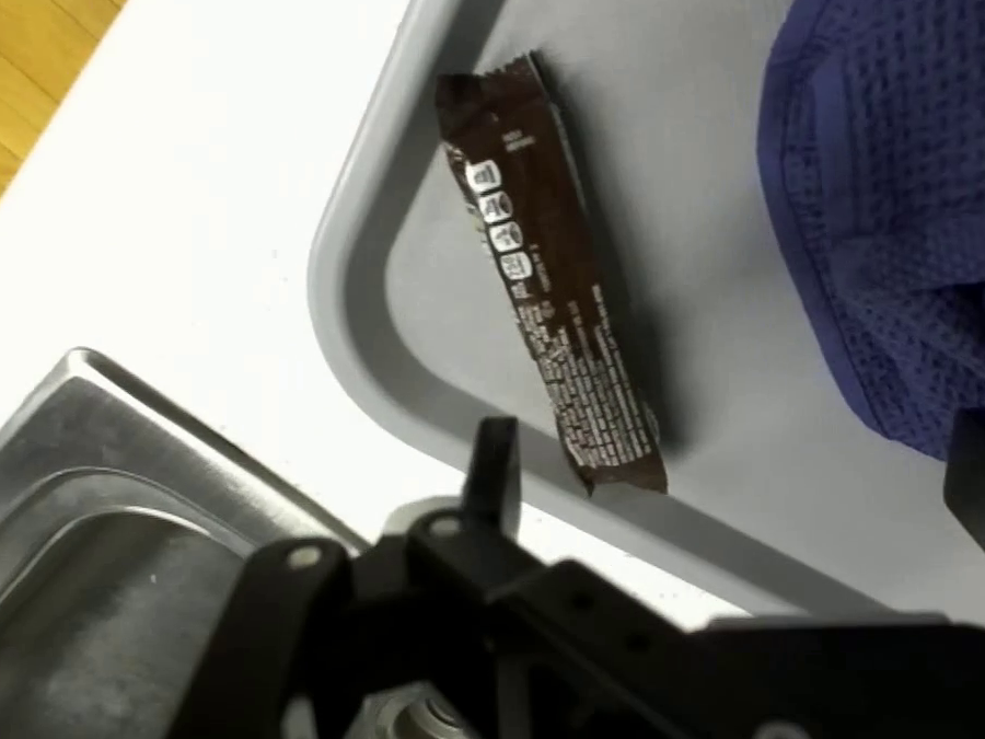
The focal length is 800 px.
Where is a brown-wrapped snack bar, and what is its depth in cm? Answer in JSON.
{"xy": [501, 126], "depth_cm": 20.9}
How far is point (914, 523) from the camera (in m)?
0.284
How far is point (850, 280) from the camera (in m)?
0.194
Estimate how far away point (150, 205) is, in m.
0.254
